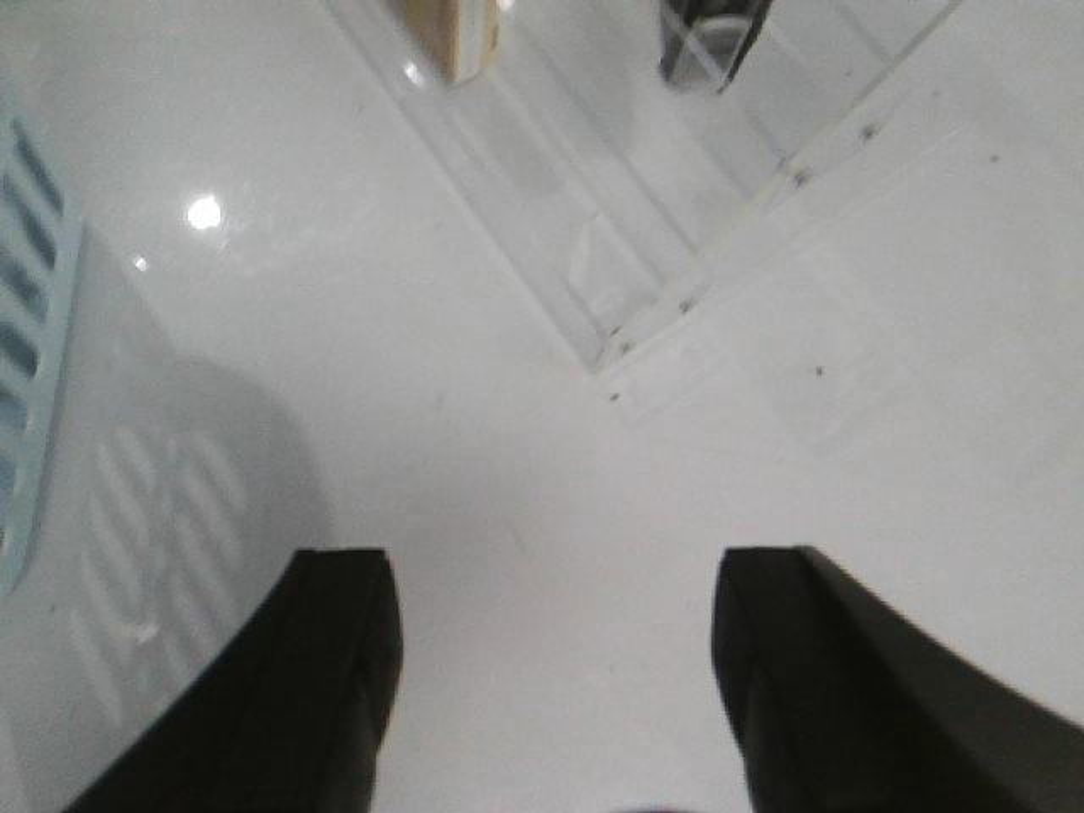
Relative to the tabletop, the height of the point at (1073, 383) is 0 inches.
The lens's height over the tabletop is 13 inches.
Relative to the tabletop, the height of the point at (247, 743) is 9 inches.
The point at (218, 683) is 9 inches above the tabletop.
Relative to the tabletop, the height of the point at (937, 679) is 9 inches.
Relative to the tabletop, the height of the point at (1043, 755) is 10 inches.
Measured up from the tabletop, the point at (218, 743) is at 9 inches.
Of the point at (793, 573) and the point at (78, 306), the point at (793, 573) is higher.
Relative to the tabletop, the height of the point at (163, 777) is 9 inches.
